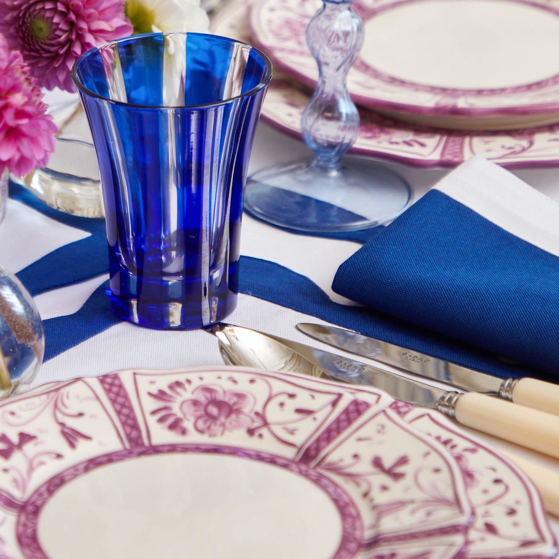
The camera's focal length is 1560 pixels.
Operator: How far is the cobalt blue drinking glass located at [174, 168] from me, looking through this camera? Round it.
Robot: 60 cm.
